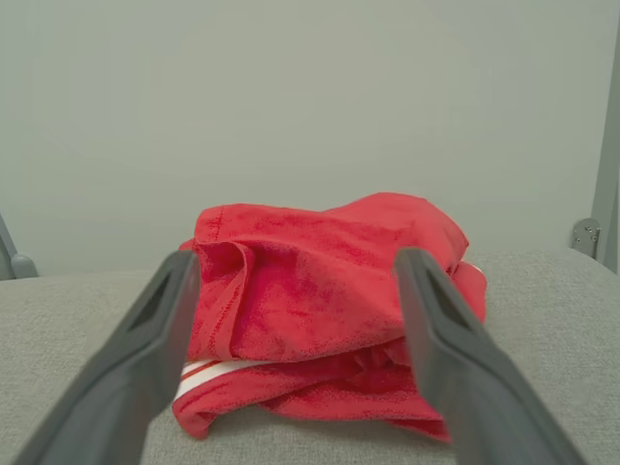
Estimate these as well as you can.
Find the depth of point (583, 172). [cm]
About 64.5 cm
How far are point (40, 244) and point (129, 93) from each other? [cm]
About 30.8 cm
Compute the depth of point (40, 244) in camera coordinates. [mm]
About 773 mm
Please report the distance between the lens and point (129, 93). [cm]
About 64.4 cm
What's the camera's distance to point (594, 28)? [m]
About 0.561 m
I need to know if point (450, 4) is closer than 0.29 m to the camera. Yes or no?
No
